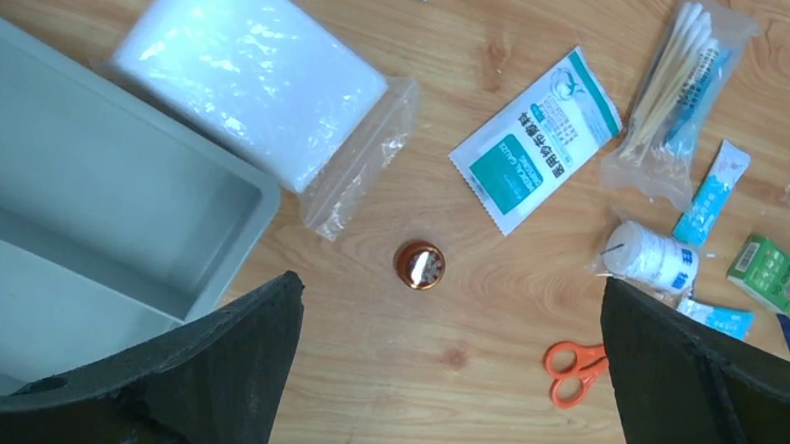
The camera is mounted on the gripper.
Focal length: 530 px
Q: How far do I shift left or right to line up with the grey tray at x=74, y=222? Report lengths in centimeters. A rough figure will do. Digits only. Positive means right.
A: -17
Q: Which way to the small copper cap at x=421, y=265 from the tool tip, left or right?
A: left
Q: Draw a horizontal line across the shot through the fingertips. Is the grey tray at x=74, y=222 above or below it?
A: above
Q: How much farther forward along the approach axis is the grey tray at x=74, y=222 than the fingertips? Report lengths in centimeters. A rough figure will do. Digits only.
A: 6
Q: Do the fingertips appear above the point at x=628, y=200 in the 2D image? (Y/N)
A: N
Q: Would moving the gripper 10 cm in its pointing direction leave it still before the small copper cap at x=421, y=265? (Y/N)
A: N
